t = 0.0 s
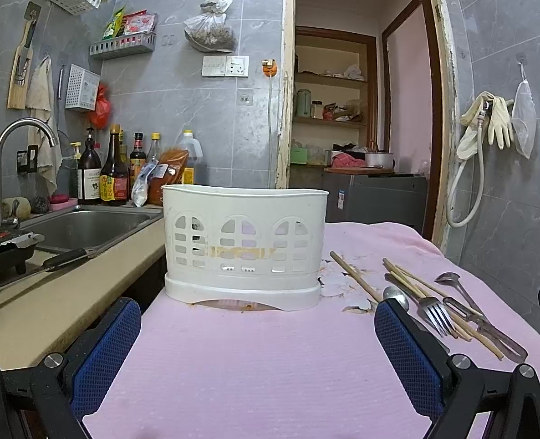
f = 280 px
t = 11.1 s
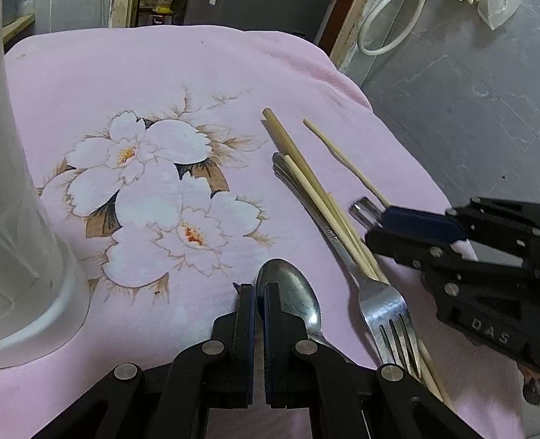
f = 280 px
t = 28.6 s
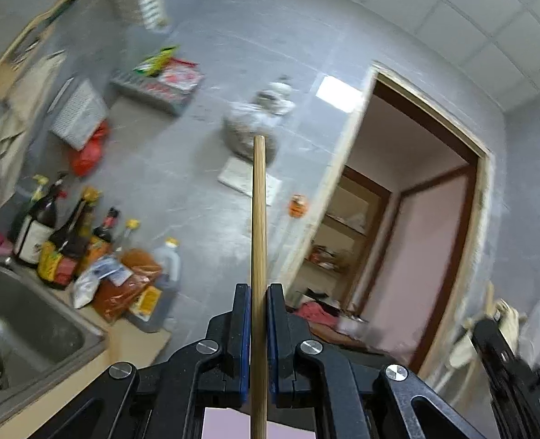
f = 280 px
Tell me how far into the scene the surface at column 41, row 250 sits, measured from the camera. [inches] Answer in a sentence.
That's 20.0 inches.

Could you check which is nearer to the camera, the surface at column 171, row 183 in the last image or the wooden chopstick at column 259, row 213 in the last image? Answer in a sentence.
The wooden chopstick at column 259, row 213 in the last image is nearer.

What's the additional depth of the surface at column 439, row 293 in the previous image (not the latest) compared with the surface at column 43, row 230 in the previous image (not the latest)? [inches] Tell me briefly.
Looks like 1.7 inches.

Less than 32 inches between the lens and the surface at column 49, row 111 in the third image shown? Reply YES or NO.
YES.

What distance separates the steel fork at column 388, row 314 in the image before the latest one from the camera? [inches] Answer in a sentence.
Its depth is about 5.3 inches.

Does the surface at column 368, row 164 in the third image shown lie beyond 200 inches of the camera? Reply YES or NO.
NO.

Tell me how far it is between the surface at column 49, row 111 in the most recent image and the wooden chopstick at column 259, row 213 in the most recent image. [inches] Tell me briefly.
28.0 inches or so.

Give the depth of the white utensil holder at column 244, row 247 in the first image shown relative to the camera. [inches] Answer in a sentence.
It's 11.3 inches away.

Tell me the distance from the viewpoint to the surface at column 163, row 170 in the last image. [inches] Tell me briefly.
Maybe 30.9 inches.

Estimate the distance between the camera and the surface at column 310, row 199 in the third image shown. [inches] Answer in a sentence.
I'd say 33.5 inches.

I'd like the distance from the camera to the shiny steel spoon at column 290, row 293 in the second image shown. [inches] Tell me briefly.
About 5.1 inches from the camera.

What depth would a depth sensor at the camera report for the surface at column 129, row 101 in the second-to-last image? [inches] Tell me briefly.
Estimated at 7.6 inches.

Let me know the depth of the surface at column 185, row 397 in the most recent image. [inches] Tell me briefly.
Roughly 2.4 inches.

